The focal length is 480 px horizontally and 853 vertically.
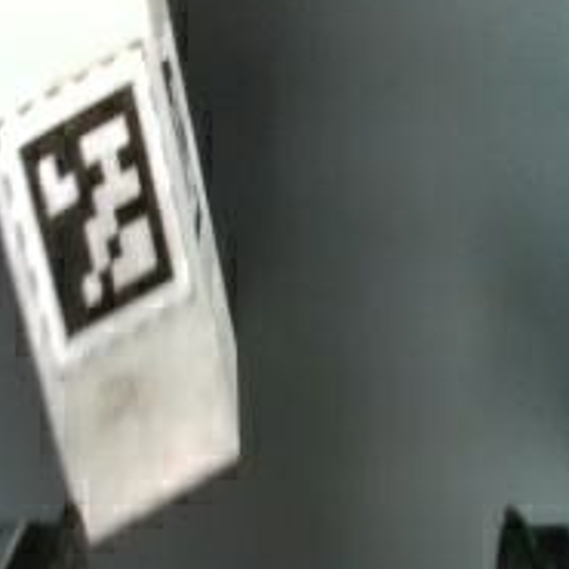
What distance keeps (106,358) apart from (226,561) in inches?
2.24

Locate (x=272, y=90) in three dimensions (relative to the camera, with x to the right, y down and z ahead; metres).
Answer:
(-0.003, -0.025, 0.110)

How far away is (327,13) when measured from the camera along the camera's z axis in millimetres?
109

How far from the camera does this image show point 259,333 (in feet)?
0.39

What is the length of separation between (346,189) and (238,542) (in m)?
0.06

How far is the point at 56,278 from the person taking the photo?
8.2 centimetres

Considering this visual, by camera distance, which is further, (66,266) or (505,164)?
(505,164)

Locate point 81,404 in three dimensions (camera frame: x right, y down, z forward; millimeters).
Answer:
(-36, 12, 85)

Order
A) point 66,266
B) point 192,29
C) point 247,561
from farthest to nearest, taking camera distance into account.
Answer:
1. point 247,561
2. point 192,29
3. point 66,266

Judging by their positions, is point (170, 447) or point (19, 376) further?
point (19, 376)

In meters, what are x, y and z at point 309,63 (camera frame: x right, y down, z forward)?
(0.005, -0.028, 0.110)

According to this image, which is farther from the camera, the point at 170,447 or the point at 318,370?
the point at 318,370

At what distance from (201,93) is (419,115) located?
50mm

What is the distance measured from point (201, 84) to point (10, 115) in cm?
4.1

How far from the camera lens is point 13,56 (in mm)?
76

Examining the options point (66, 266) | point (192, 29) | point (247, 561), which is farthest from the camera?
point (247, 561)

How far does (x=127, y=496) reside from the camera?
0.09 meters

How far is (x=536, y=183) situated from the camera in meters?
0.12

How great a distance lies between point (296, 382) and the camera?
0.12 meters

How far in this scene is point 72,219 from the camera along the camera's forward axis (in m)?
0.08

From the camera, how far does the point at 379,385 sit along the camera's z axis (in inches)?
4.88

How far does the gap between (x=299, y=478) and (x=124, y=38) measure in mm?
76
